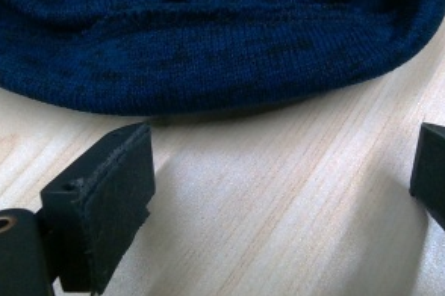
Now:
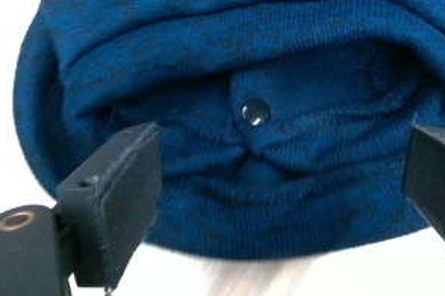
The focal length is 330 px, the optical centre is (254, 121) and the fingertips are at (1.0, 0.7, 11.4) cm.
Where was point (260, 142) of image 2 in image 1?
out of view
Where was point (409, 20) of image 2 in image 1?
out of view
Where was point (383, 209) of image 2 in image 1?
[320, 46]
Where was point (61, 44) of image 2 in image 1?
out of view
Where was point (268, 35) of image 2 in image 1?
out of view
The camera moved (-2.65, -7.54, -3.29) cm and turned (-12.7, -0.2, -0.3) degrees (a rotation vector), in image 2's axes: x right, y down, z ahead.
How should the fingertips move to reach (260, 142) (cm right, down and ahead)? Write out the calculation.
Match in image 1: out of view, so can't triangulate
Depth by eye ≈ 12.9 cm
Right of the camera = (x - centre x) × depth / focal length = (260 - 254) × 12.9 / 330 = 0.2 cm
Down from the camera = (y - centre y) × depth / focal length = (142 - 121) × 12.9 / 330 = 0.8 cm
From the fingertips = (right, down, depth) - fingertips = (0.2, 0.8, 12.9) - (1.0, 0.7, 11.4) = (-0.8, 0.1, 1.5) cm
Between the fingers? maybe
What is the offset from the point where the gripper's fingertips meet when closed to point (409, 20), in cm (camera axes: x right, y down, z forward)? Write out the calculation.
Match in image 1: out of view, so can't triangulate
Depth by eye ≈ 11.1 cm
Right of the camera = (x - centre x) × depth / focal length = (409 - 254) × 11.1 / 330 = 5.2 cm
Down from the camera = (y - centre y) × depth / focal length = (20 - 121) × 11.1 / 330 = -3.4 cm
From the fingertips = (right, down, depth) - fingertips = (5.2, -3.4, 11.1) - (1.0, 0.7, 11.4) = (4.2, -4.1, -0.3) cm
Between the fingers? no
